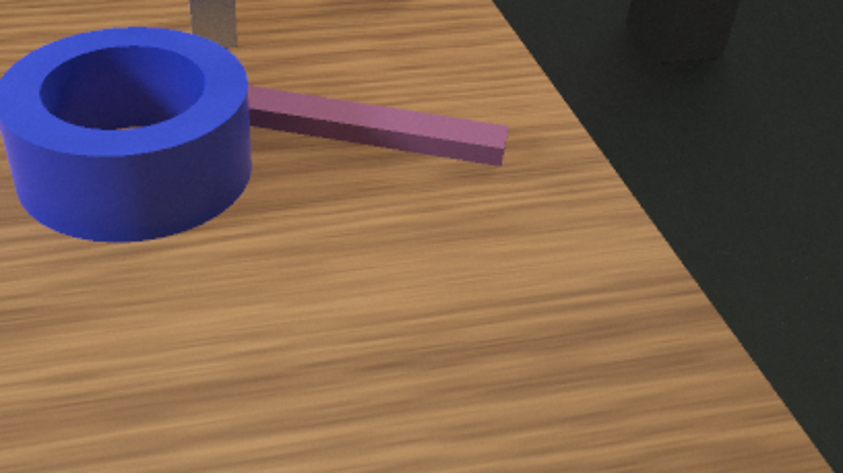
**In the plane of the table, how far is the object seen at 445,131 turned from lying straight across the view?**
10°.

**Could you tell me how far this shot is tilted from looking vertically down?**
50°.

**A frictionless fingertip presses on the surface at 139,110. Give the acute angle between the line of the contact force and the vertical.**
90°.

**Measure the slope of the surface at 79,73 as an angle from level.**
90°.

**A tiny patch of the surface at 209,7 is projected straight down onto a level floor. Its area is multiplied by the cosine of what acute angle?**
90°.

